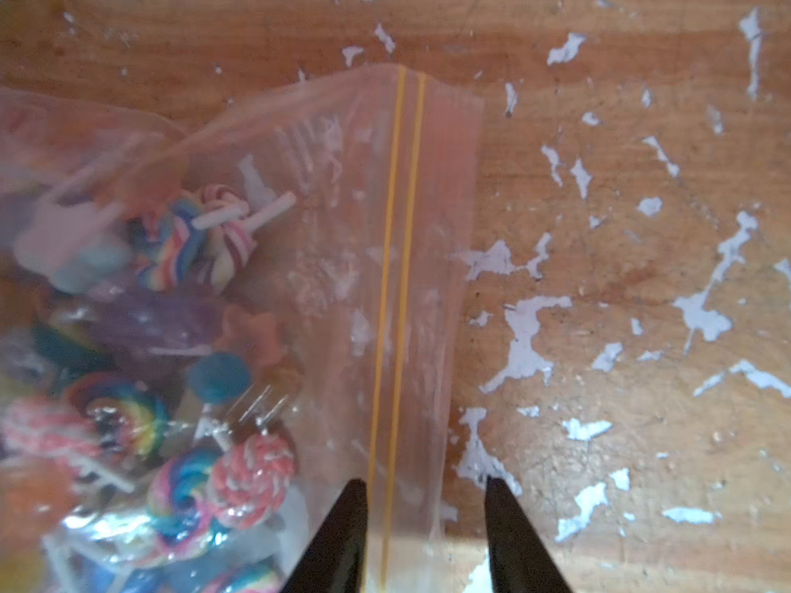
How far ahead of the fingertips is the yellow zip strip near [422, 78], measured along the gripper's pointing direction?
Answer: approximately 5.9 centimetres
Is the gripper lined up with the yellow zip strip near [422, 78] to within 4 centimetres? Yes or no?
Answer: no
